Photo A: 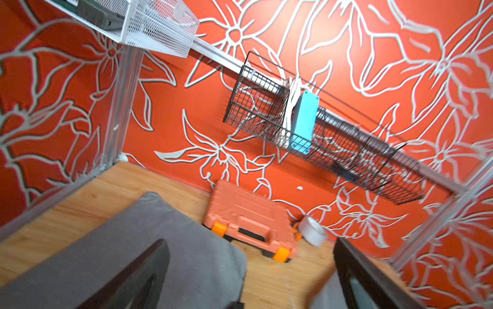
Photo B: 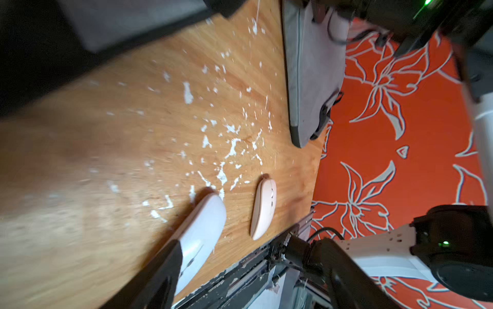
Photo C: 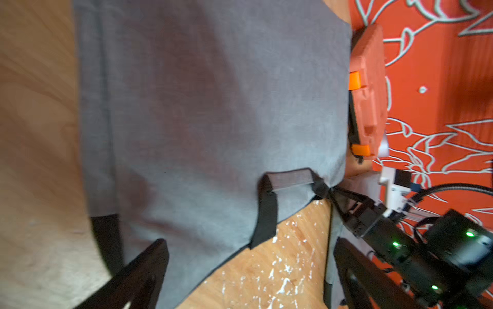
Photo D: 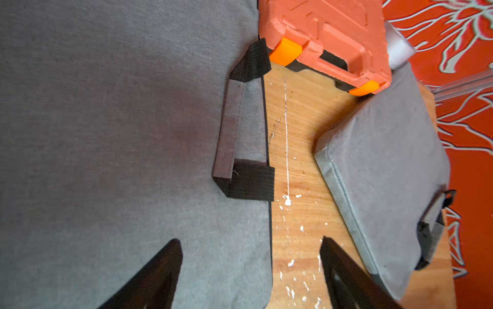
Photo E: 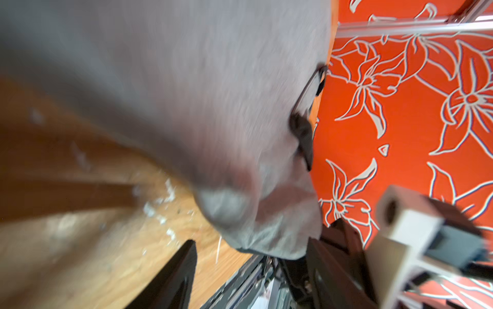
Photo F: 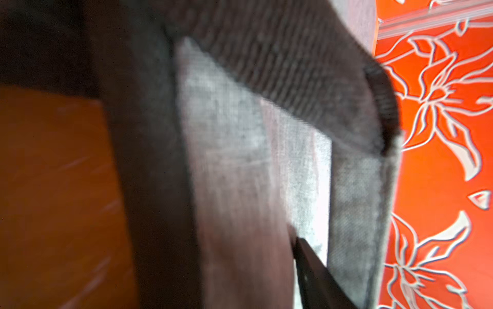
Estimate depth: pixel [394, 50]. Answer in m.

0.531 metres

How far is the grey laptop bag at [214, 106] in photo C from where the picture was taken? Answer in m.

0.139 metres

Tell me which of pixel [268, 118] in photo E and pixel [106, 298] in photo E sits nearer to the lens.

pixel [106, 298] in photo E

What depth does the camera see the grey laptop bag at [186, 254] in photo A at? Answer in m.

0.353 metres

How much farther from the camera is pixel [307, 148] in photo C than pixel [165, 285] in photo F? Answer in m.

0.163 metres

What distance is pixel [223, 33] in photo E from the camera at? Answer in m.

0.094 metres

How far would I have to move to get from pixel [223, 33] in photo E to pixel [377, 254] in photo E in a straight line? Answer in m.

0.199 metres

